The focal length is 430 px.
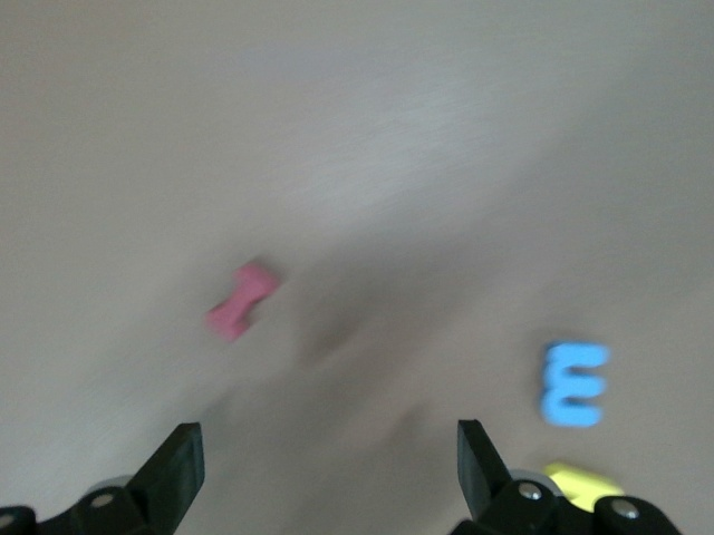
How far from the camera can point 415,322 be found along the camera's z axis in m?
0.199

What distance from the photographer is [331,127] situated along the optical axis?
0.631 feet

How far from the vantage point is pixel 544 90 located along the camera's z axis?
19.1cm

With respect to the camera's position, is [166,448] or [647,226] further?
[647,226]

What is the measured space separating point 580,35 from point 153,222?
8.21 inches

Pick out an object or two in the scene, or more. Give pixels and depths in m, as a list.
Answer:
- yellow letter (582, 484): 0.198 m
- red letter (241, 300): 0.195 m

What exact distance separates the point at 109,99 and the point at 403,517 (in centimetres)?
23.7

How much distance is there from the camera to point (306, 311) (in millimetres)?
198

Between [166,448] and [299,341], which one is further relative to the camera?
[299,341]

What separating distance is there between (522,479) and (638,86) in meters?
0.179

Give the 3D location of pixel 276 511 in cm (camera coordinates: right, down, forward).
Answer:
(-4.0, 11.7, 20.6)

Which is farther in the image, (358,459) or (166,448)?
(358,459)

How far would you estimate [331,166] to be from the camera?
0.193m

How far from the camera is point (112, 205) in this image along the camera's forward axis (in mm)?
195

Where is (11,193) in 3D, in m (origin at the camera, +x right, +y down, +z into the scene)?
(-0.159, -0.035, 0.195)

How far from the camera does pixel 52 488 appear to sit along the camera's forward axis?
0.206 m

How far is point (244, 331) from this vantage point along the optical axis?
199mm

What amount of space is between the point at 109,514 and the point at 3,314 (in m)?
0.153
